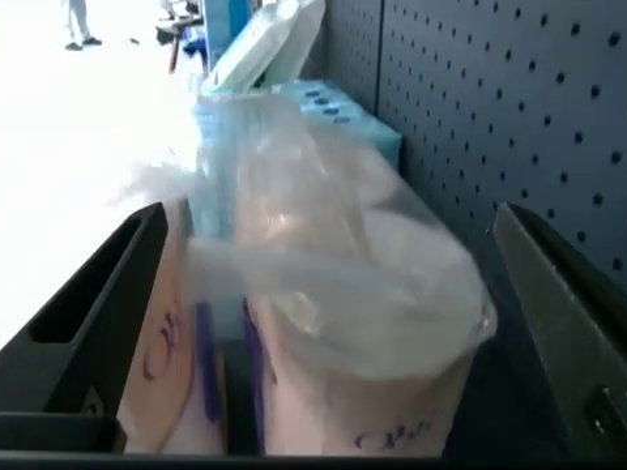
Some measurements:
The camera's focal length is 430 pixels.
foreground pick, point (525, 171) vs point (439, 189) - Point (525, 171)
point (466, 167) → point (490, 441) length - 8 in
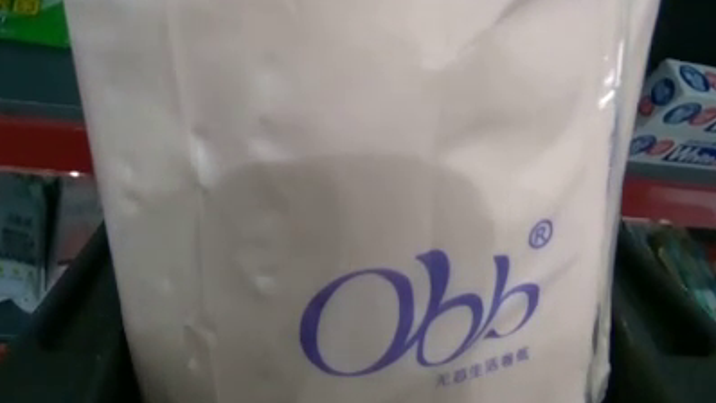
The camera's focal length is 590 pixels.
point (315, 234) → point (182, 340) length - 1 in
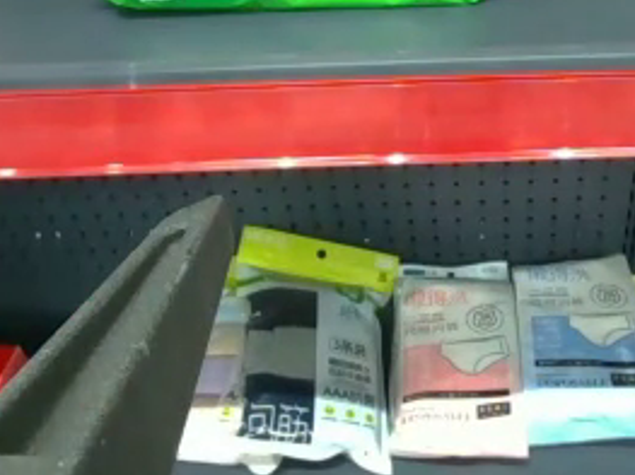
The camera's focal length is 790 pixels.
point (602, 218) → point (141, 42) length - 20 in
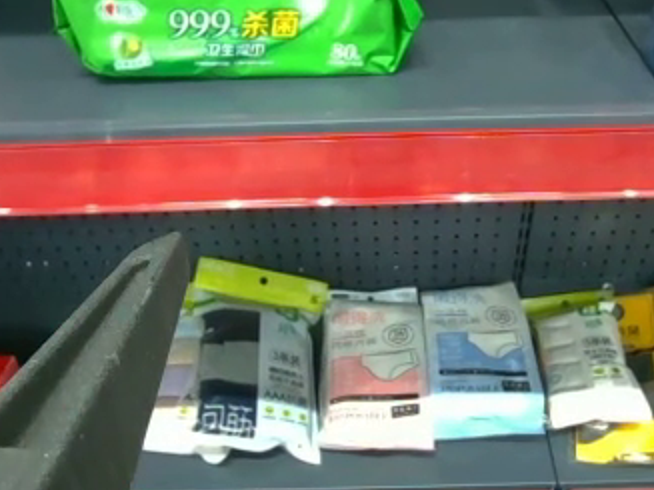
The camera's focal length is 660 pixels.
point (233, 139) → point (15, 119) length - 5 in
